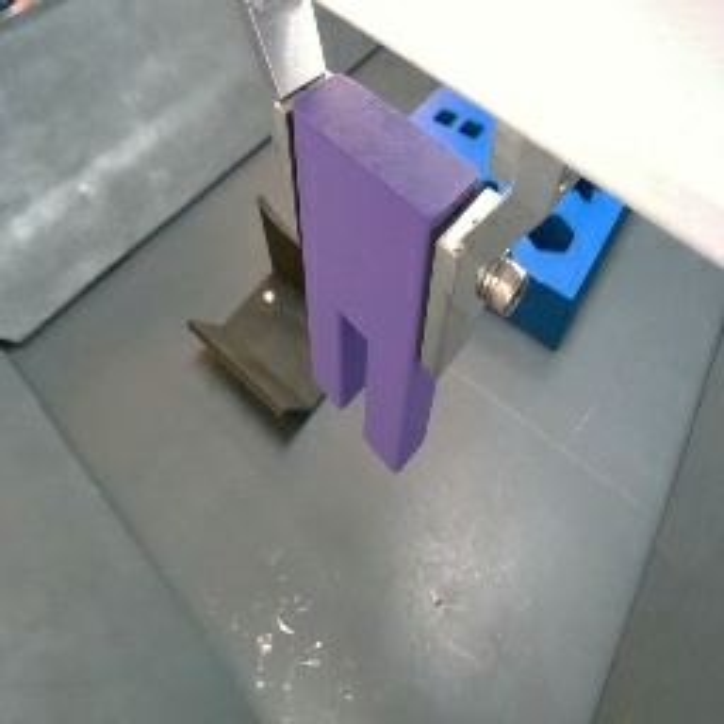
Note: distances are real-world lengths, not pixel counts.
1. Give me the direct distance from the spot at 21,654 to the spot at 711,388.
Estimated: 19.2in.
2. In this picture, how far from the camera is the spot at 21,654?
Roughly 9.2in from the viewpoint.
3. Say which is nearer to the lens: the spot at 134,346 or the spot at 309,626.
That would be the spot at 309,626.
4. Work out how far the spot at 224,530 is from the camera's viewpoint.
Close to 13.2in.
